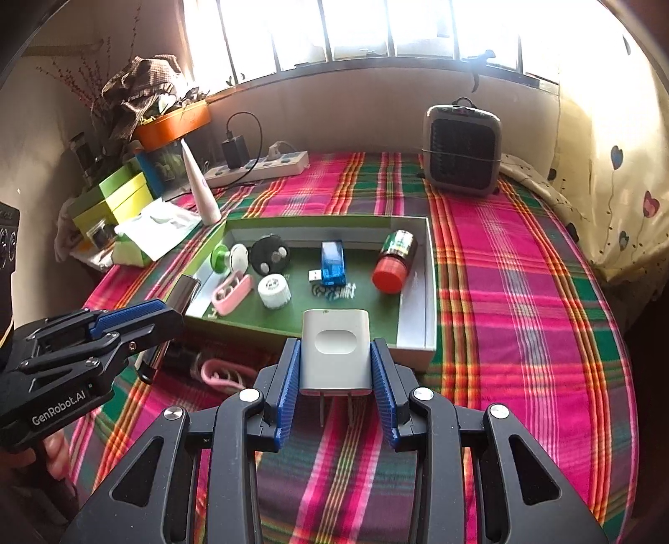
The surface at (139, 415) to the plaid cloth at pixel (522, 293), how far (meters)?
0.385 meters.

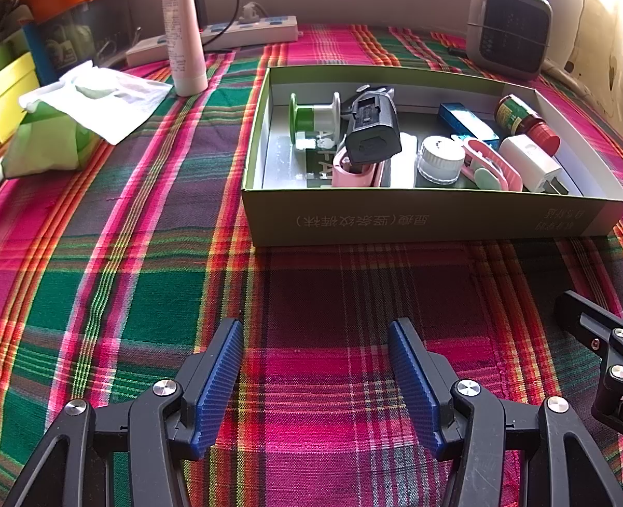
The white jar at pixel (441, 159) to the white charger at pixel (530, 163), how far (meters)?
0.070 meters.

